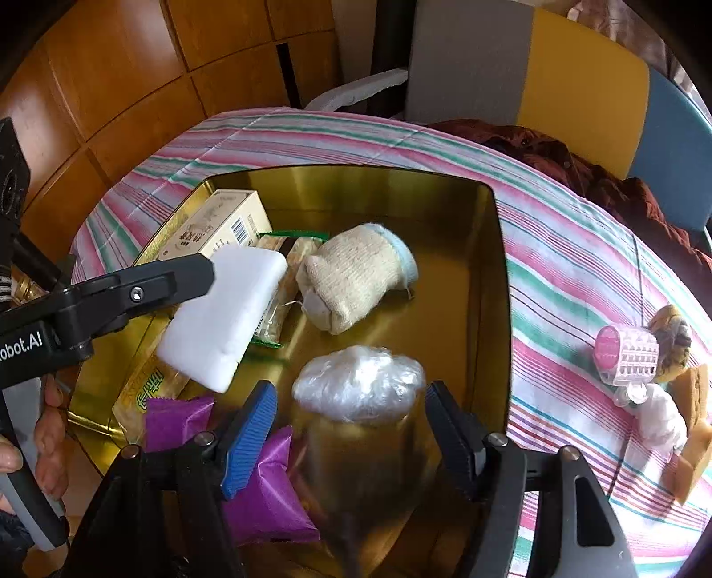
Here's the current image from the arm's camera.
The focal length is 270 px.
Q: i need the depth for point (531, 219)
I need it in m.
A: about 0.219 m
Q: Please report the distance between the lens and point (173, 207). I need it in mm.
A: about 313 mm
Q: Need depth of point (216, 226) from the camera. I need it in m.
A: about 0.183 m
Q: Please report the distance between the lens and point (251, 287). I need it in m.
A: about 0.160 m
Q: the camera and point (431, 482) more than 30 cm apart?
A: no
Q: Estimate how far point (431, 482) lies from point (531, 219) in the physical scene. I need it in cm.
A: about 25.0 cm
